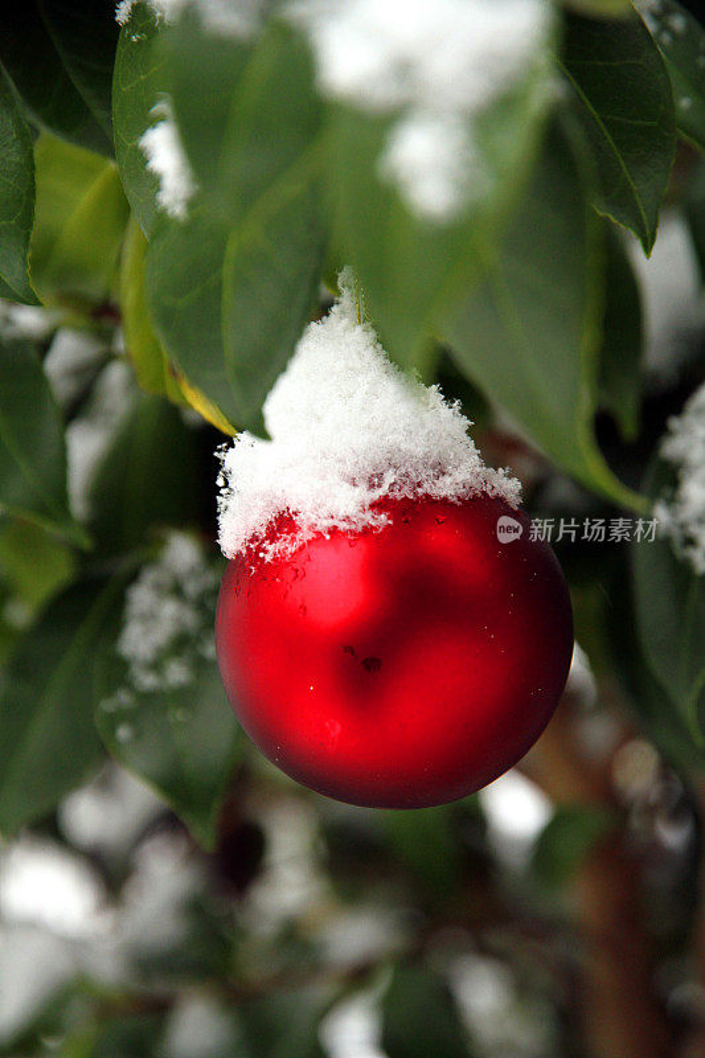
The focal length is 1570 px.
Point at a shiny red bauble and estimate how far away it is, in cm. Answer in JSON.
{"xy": [398, 652], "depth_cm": 27.6}
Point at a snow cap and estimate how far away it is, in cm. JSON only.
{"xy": [345, 442], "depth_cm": 28.6}
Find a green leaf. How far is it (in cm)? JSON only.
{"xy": [238, 218], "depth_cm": 21.3}
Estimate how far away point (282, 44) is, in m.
0.214
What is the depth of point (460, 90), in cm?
19.6
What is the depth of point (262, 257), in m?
0.230
